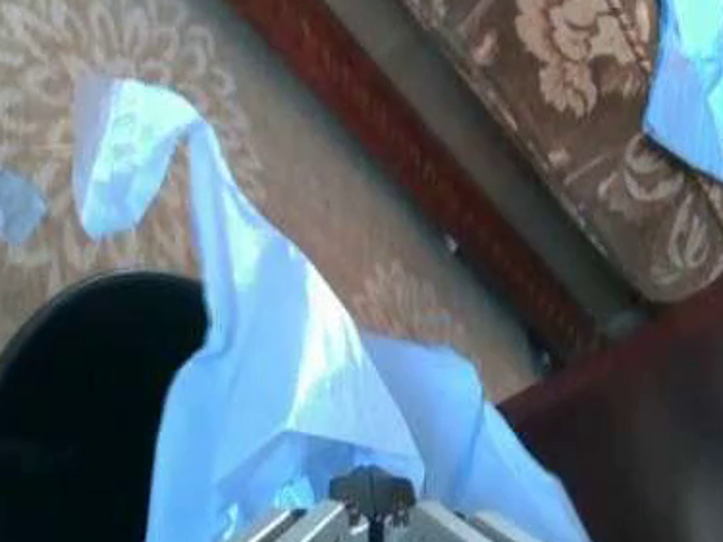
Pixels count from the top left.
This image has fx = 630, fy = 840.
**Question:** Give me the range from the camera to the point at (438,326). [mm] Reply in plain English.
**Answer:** Its depth is about 1103mm.

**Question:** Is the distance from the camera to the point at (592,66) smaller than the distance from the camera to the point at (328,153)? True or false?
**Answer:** true

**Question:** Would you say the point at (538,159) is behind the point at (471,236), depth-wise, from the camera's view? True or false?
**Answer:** false

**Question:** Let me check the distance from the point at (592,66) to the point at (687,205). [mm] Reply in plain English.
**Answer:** Around 292mm.

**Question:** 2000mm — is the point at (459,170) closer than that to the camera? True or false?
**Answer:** true

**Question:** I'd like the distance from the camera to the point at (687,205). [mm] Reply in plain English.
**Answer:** The camera is 982mm from the point at (687,205).

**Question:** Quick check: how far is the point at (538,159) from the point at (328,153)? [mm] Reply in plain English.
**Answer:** roughly 329mm

